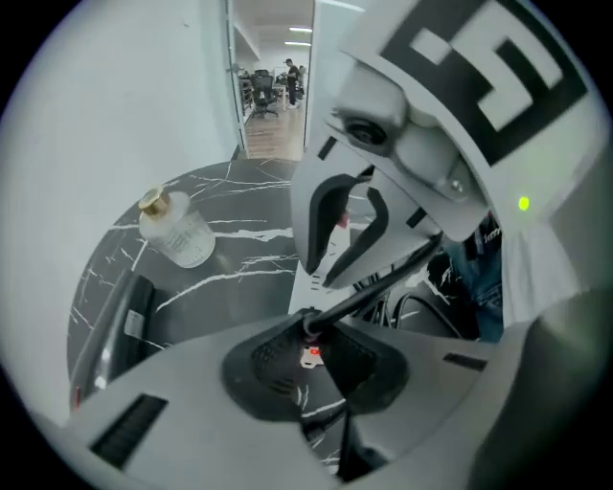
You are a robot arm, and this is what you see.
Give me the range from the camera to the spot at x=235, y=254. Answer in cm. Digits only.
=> 18.2
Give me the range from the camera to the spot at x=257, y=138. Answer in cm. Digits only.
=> 203.0
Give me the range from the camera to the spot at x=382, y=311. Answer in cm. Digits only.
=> 15.2
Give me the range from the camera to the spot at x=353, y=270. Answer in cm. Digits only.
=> 11.2
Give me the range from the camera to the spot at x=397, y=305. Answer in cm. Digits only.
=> 16.2
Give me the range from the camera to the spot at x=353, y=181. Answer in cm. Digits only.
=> 9.4
